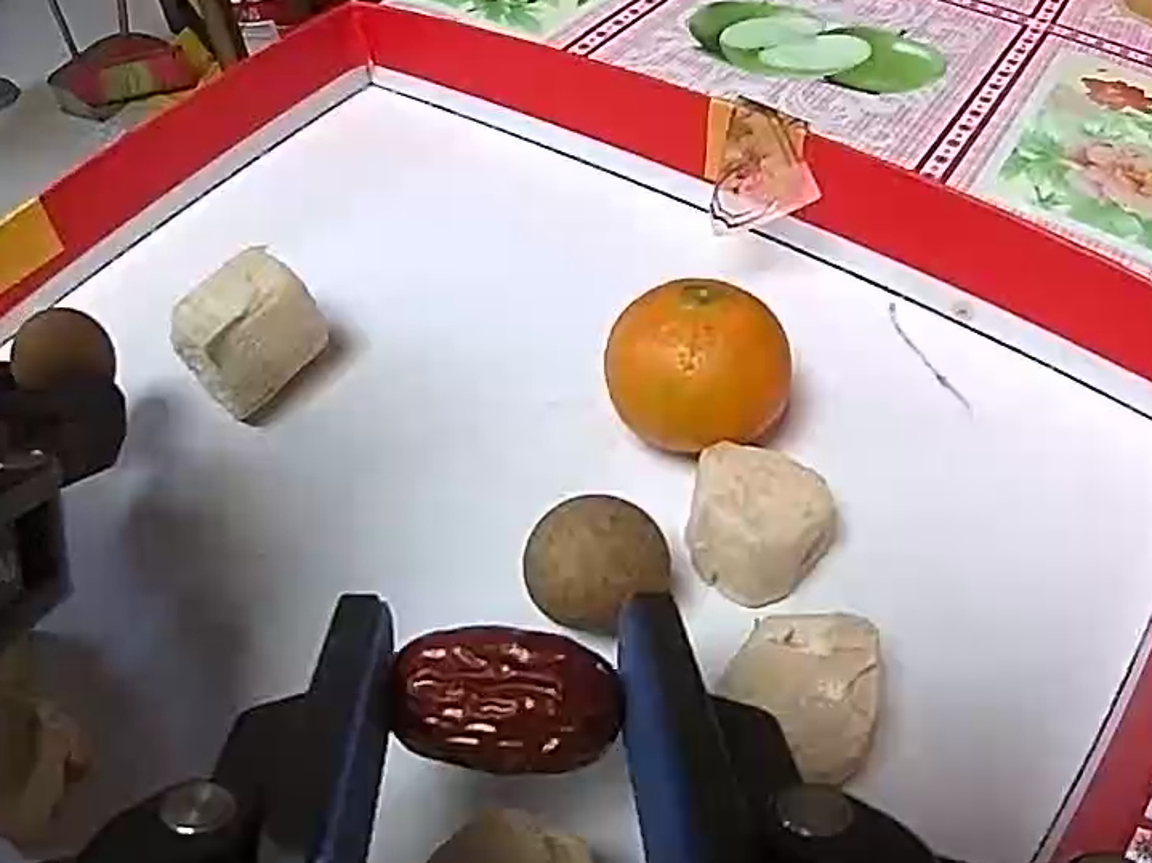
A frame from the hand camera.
Prompt: If the arm picks up the beige puffed block near (250, 333) and sets it down on the red date, is its sideways motion in the image rightward?
Response: yes

Prompt: Reading the photo as a north-up map, which of the beige puffed block near (250, 333) or the red date would you reach first when walking in from its northern edge?
Response: the beige puffed block

Prompt: If the beige puffed block near (250, 333) drifted to the right in the image and the red date didn't move, would the two get closer horizontally?
Response: yes

Prompt: If you ran a tape measure from the lens to each object, which of the beige puffed block near (250, 333) or the red date would give the larger reading?
Response: the beige puffed block

